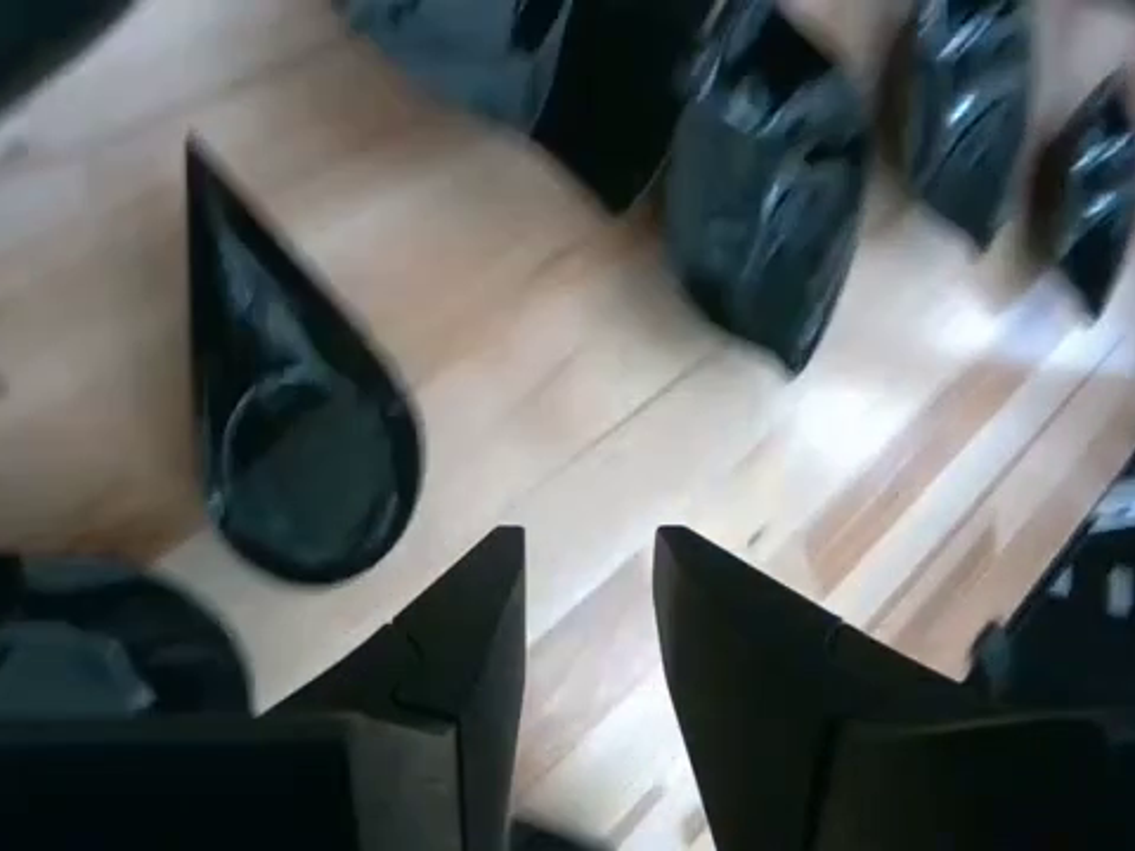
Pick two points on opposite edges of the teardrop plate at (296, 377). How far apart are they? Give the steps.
Actual size ≈ 3.6 cm
Opposite edges: (191, 370), (373, 352)
Size in the image = sqrt((373 - 191)^2 + (370 - 352)^2) = 183 px
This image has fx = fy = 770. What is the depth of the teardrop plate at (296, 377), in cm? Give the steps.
Distance from the camera = focal length * actual size / size in the image = 770 * 3.6 / 183 = 15.1 cm
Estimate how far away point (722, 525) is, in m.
0.270
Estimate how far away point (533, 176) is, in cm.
19.7
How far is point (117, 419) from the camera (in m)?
0.153
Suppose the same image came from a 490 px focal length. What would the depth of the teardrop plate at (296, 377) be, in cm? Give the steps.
Distance from the camera = focal length * actual size / size in the image = 490 * 3.6 / 183 = 9.6 cm
